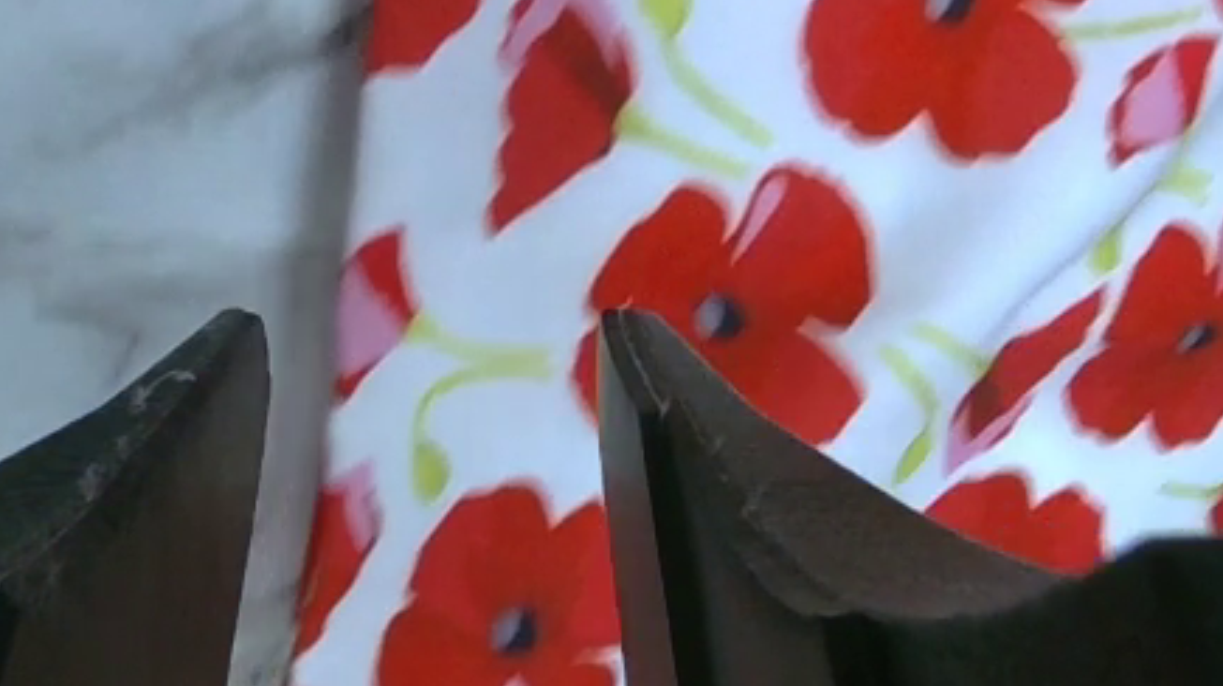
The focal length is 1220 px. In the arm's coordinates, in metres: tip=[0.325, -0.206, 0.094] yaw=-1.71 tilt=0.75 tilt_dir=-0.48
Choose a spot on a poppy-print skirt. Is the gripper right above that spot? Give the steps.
Poppy-print skirt: at (1027, 26)
Where the gripper would land: (327, 213)
Gap right in the picture: about 0.146 m
Gap up in the picture: about 0.032 m
Picture right, in the arm's axes = (cos(yaw), sin(yaw)) = (cos(-1.71), sin(-1.71)) = (-0.139, -0.990)
Picture up, in the arm's axes = (-sin(yaw), cos(yaw)) = (0.990, -0.139)
Move = gap right * picture right + gap up * picture up = 0.146 * (-0.139, -0.990) + 0.032 * (0.990, -0.139) = (0.011, -0.149) m
Target = tip + move = (0.325, -0.206) + (0.011, -0.149) = (0.336, -0.355) m
Length of the move = sqrt(0.011^2 + (-0.149)^2) = 0.149 m
Lined up (within 0.02 m)? 0.149 >= 0.02, so no
